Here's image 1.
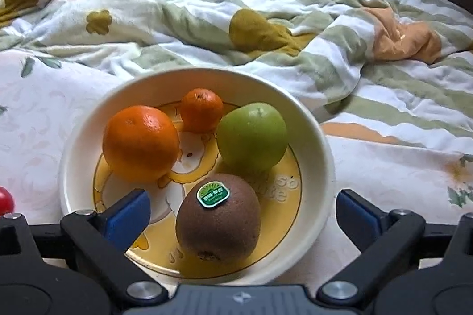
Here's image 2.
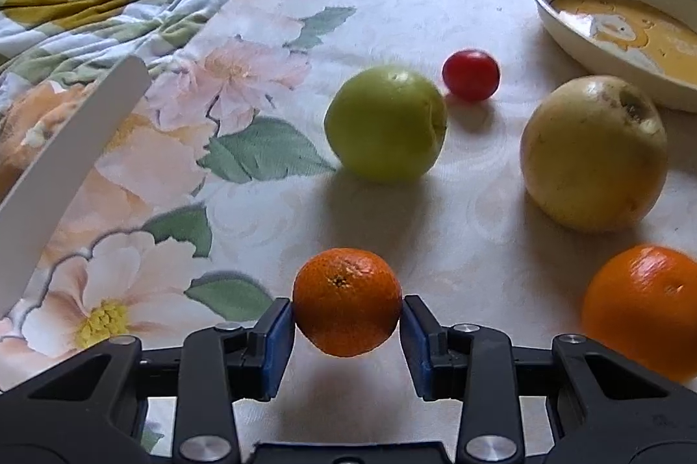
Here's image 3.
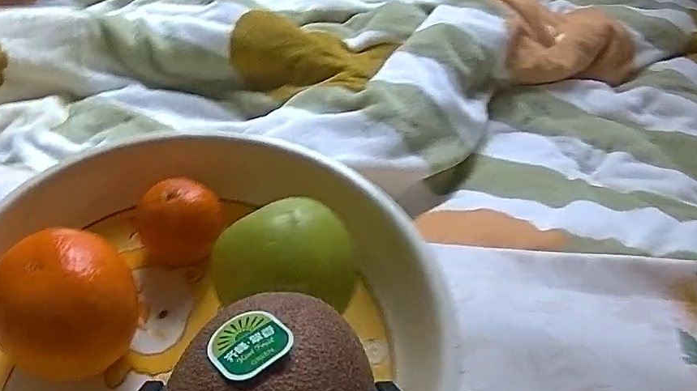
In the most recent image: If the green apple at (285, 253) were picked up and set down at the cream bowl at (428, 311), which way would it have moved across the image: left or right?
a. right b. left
a.
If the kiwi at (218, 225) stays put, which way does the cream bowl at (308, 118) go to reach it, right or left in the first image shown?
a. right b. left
b.
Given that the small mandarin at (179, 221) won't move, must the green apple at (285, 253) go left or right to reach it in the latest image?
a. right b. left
b.
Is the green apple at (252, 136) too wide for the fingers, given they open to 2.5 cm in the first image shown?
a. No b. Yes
b.
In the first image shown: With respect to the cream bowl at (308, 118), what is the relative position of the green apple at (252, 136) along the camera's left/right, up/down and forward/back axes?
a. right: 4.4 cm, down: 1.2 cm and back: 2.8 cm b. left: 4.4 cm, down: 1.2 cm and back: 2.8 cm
b.
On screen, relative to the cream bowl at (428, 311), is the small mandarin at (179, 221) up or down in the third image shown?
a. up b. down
a.
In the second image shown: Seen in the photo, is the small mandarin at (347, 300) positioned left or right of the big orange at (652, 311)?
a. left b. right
a.
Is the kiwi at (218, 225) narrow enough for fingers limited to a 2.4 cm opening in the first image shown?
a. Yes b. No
b.
